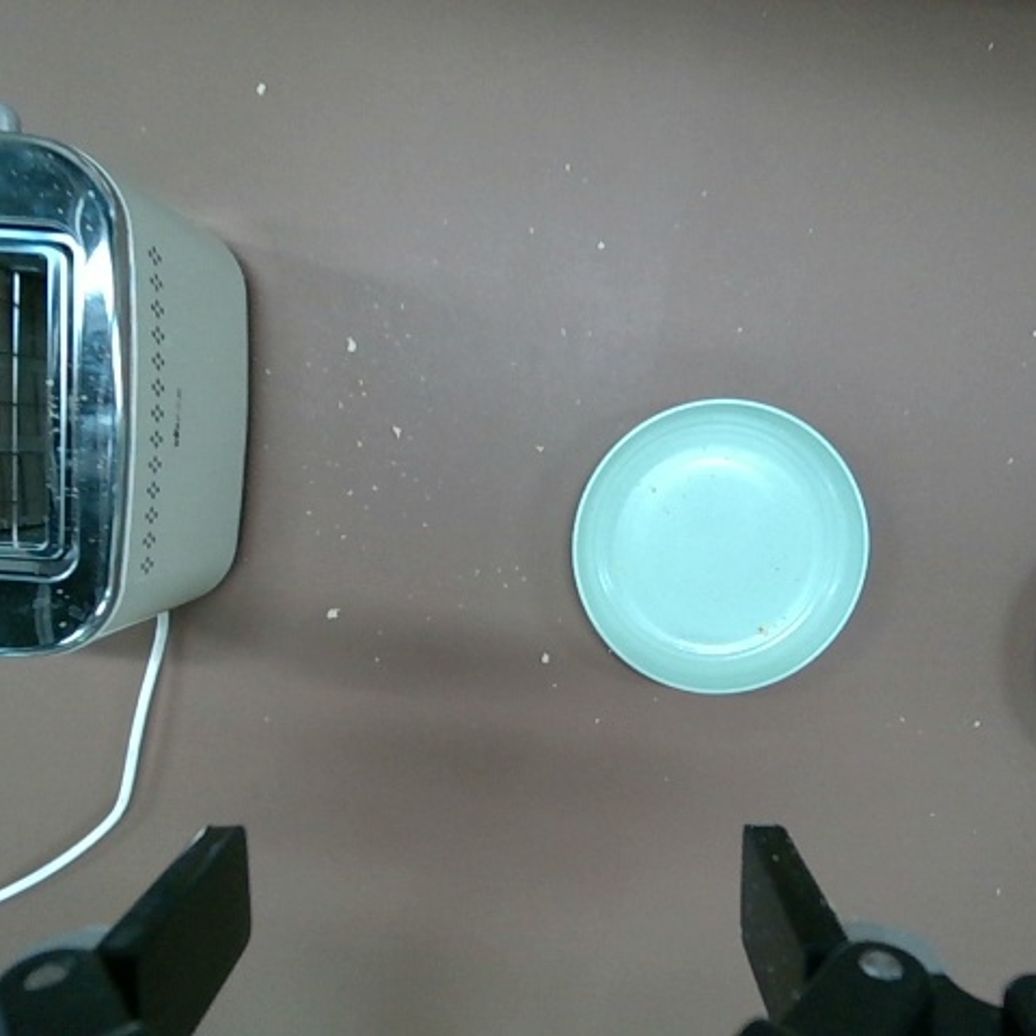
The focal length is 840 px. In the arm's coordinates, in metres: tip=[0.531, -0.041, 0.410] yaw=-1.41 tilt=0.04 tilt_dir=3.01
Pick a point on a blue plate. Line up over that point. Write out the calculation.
Blue plate: pixel (719, 534)
Where the gripper would land: (543, 543)
Offset right in the picture ≈ 0.120 m
Offset up in the picture ≈ 0.006 m
Picture right, in the arm's axes = (cos(yaw), sin(yaw)) = (cos(-1.41), sin(-1.41)) = (0.160, -0.987)
Picture up, in the arm's axes = (-sin(yaw), cos(yaw)) = (0.987, 0.160)
Move = offset right × picture right + offset up × picture up = 0.120 × (0.160, -0.987) + 0.006 × (0.987, 0.160) = (0.025, -0.117) m
Goal = tip + move = (0.531, -0.041) + (0.025, -0.117) = (0.556, -0.158) m
Length of the move = √(0.025² + (-0.117)²) = 0.120 m
Already lined up (within 0.02 m)? 0.120 ≥ 0.02, so no
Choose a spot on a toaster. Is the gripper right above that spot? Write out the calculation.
Toaster: pixel (85, 516)
Where the gripper would land: (543, 543)
Offset right in the picture ≈ -0.213 m
Offset up in the picture ≈ 0.043 m
Picture right, in the arm's axes = (cos(yaw), sin(yaw)) = (cos(-1.41), sin(-1.41)) = (0.160, -0.987)
Picture up, in the arm's axes = (-sin(yaw), cos(yaw)) = (0.987, 0.160)
Move = offset right × picture right + offset up × picture up = -0.213 × (0.160, -0.987) + 0.043 × (0.987, 0.160) = (0.008, 0.217) m
Goal = tip + move = (0.531, -0.041) + (0.008, 0.217) = (0.539, 0.176) m
Length of the move = √(0.008² + 0.217²) = 0.217 m
Lined up (within 0.02 m)? 0.217 ≥ 0.02, so no
